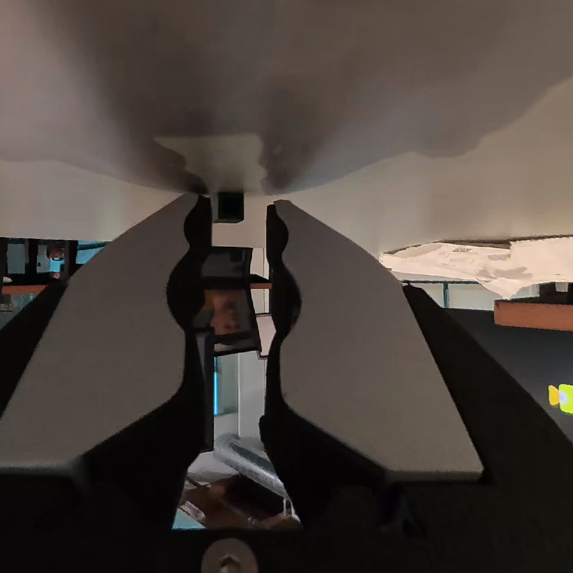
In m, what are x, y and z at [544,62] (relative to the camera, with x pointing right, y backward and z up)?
(0.029, -0.056, 0.026)

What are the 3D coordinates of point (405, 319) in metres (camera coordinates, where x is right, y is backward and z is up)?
(0.021, -0.090, -0.005)

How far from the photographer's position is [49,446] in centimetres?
6.4

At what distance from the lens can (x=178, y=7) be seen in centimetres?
4.0

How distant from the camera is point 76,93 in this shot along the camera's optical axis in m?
0.058

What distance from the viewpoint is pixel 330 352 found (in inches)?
3.25

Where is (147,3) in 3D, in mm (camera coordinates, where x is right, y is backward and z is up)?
(-12, -39, 25)

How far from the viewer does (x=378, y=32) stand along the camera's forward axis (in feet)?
0.153

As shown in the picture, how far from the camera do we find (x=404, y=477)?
2.65 inches

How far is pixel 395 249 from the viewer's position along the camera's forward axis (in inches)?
17.23

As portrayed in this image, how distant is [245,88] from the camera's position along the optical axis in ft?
0.196

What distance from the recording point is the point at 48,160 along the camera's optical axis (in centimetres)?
9.4
